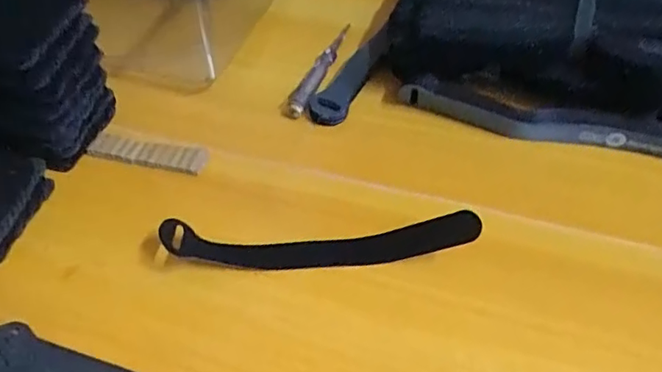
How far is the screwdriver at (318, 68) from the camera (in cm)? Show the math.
Edge pixels: (347, 24), (290, 118)
Physical span parallel to the image plane: about 9.0 cm
Span in the image = sqrt((347 - 290)^2 + (118 - 24)^2) = 110 px
Focal length: about 570 px
Distance from the camera = focal length * physical span / span in the image = 570 * 9.0 / 110 = 46.6 cm
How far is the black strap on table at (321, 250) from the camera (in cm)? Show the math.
Edge pixels: (162, 244), (479, 236)
Physical span parallel to the image plane: about 19.1 cm
Span in the image = sqrt((479 - 162)^2 + (244 - 236)^2) = 317 px
Distance from the camera = focal length * physical span / span in the image = 570 * 19.1 / 317 = 34.3 cm
